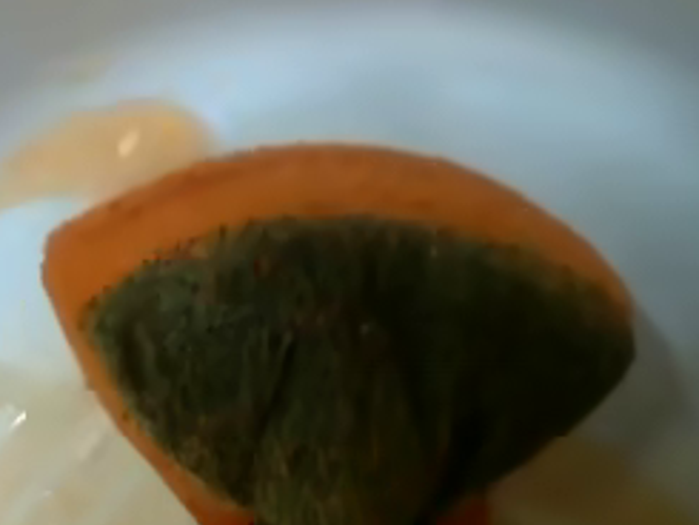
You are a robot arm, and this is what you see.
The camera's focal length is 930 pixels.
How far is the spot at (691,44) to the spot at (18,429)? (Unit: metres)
0.081 m
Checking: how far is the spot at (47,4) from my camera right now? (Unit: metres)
0.088 m
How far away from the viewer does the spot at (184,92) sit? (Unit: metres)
0.094 m
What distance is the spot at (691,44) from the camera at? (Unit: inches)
3.8 in
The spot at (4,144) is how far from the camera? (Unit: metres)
0.093 m
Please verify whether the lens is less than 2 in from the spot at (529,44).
nope
